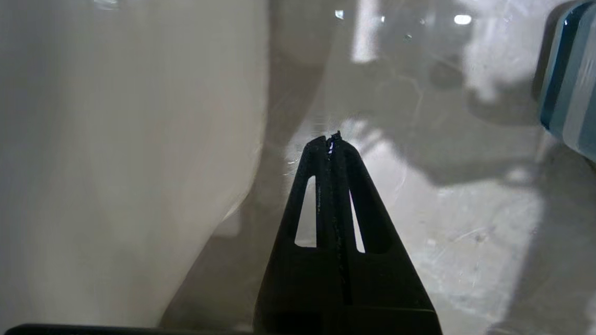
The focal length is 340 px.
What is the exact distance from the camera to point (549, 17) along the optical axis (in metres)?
0.250

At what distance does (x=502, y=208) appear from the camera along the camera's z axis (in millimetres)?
323

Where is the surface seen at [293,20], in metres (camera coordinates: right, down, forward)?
(-0.003, -0.126, 0.288)

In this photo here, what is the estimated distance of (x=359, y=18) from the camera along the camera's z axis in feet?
0.909

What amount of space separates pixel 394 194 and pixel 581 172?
0.526ft

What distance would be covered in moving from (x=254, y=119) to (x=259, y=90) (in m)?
0.031

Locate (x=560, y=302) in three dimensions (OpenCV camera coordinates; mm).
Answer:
(277, 143, 354)

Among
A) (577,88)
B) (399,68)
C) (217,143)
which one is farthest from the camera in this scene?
(217,143)

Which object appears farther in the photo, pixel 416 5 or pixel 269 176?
pixel 269 176

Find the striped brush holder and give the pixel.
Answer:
(584, 81)

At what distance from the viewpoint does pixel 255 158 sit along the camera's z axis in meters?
0.359

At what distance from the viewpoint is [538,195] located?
31.0cm

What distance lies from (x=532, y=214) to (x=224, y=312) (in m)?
0.397

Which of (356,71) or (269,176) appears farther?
(269,176)

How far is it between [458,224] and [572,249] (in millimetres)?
108

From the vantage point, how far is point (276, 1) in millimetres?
284

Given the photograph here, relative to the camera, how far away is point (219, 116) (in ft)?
1.134

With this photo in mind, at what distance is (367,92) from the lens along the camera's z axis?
0.990ft
